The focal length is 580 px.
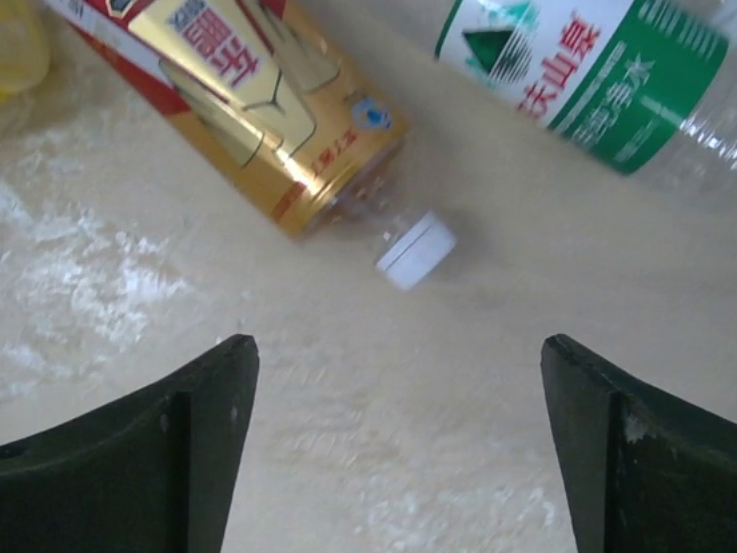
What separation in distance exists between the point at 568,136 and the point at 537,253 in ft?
0.187

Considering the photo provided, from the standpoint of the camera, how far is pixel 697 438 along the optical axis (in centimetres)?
7.8

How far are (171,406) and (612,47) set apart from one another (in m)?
0.181

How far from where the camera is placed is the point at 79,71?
0.886 ft

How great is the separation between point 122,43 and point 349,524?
0.219 meters

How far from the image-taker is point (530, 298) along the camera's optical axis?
0.259 meters

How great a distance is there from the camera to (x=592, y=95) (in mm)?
201

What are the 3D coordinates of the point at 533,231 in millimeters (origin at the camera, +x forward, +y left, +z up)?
(258, -75, 20)

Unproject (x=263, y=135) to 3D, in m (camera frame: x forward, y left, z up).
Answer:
(0.204, 0.036, 0.049)

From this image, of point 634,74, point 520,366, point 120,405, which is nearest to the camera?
point 120,405

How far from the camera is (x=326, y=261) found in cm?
26.5

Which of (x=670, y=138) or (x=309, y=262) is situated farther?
(x=309, y=262)

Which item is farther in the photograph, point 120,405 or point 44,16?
point 44,16

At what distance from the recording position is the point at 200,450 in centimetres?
11.1

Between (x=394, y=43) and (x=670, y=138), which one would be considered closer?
(x=670, y=138)

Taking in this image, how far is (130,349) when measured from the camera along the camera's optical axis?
0.891 ft

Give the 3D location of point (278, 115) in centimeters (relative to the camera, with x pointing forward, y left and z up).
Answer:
(20.3, 3.1, 5.6)

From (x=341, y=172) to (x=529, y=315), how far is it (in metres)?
0.114

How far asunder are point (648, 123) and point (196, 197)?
0.191m

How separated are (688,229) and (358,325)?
156 mm

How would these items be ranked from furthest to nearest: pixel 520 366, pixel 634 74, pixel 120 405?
1. pixel 520 366
2. pixel 634 74
3. pixel 120 405

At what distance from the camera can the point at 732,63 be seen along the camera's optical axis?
0.636 ft

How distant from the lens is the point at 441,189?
260 mm
